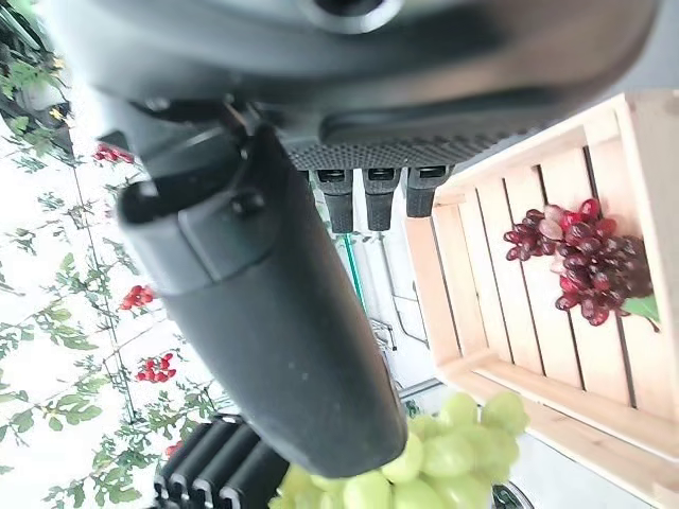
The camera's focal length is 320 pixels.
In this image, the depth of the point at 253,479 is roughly 173 millimetres.
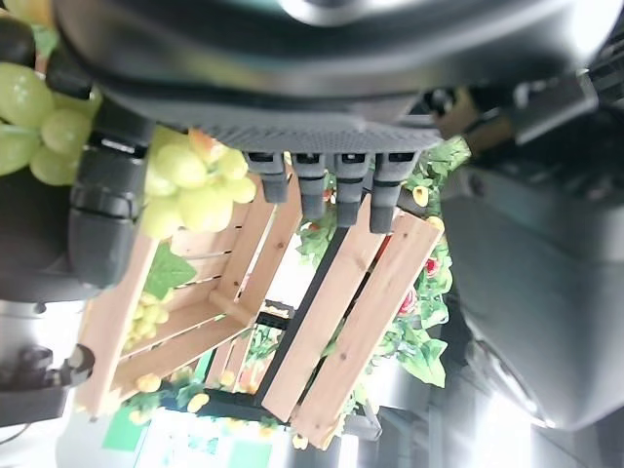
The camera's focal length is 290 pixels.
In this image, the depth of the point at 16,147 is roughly 135 millimetres.
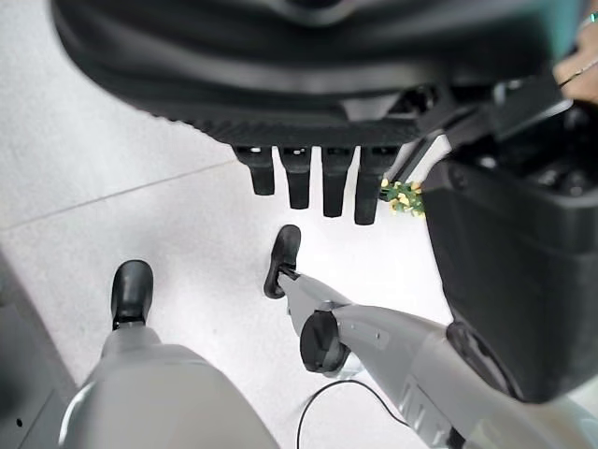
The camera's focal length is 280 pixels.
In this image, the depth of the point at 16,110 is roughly 479 millimetres.
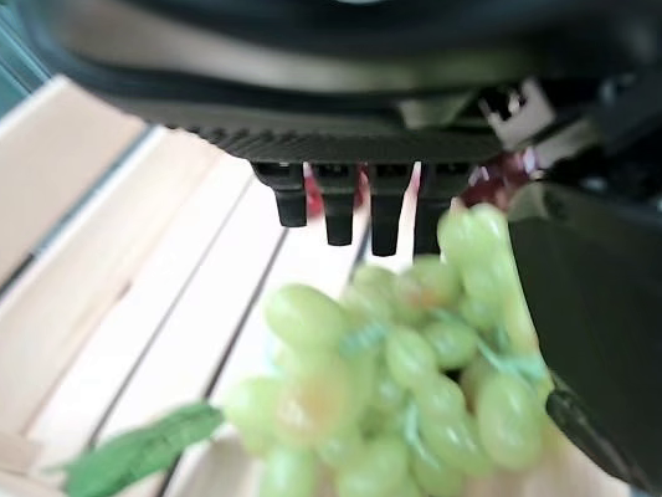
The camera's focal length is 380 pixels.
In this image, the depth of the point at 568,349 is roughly 70 millimetres.
